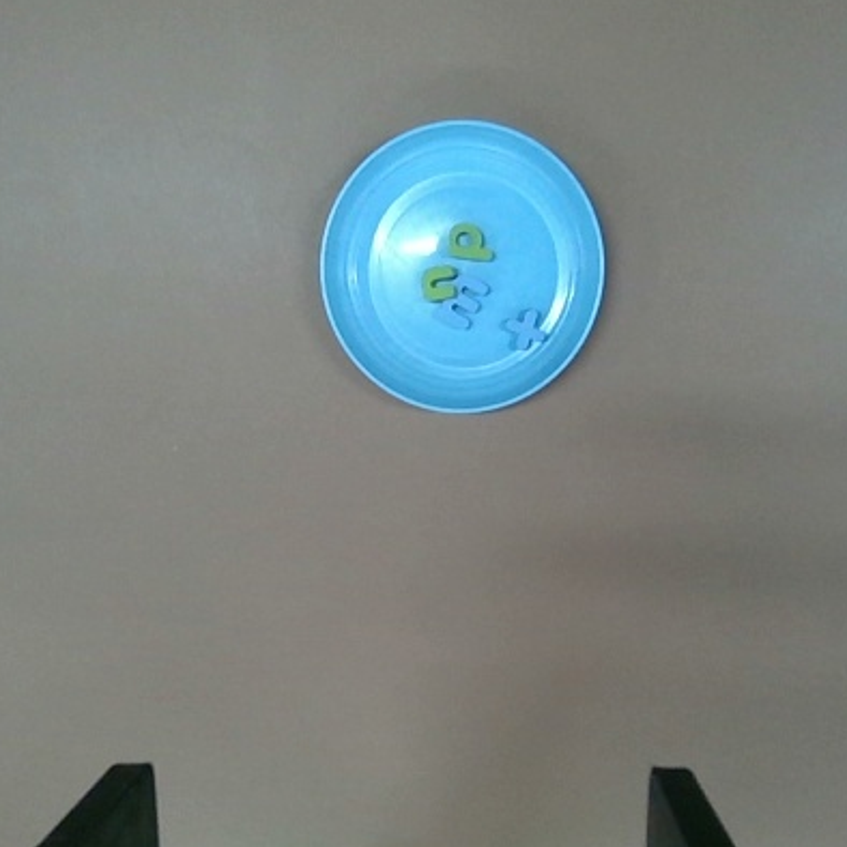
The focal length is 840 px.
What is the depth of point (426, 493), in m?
0.65
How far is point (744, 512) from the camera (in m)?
0.64
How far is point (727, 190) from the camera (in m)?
0.59
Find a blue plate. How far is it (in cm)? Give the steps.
Pixel: (463, 252)
Edge pixels: (462, 121), (462, 411)
Apparent size = 411 − 121 = 290 px
True size ≈ 19.9 cm
Distance = focal length × true size ÷ apparent size = 840 × 19.9 ÷ 290 = 57.6 cm
